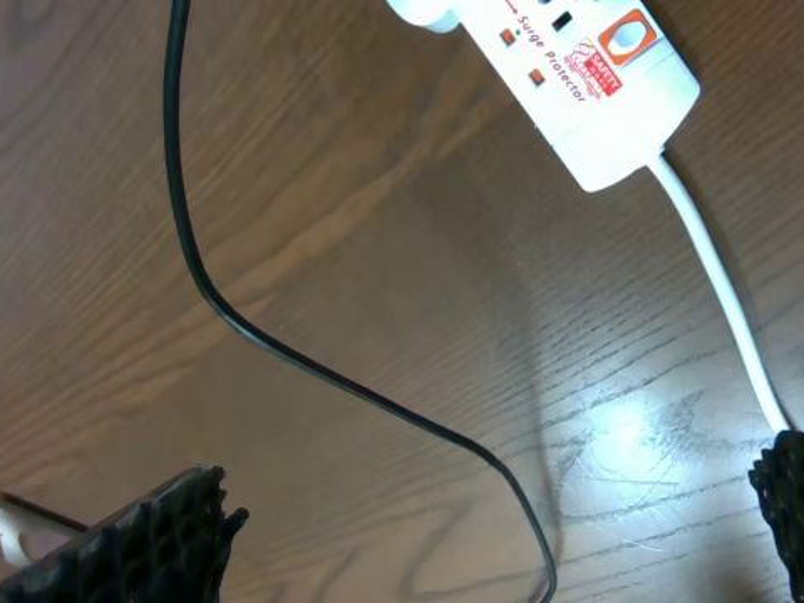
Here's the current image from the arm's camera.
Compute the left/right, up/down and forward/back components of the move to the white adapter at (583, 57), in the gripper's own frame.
1.9 in right, then 2.7 in up, then 7.3 in forward
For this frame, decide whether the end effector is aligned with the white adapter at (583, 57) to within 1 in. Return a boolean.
false
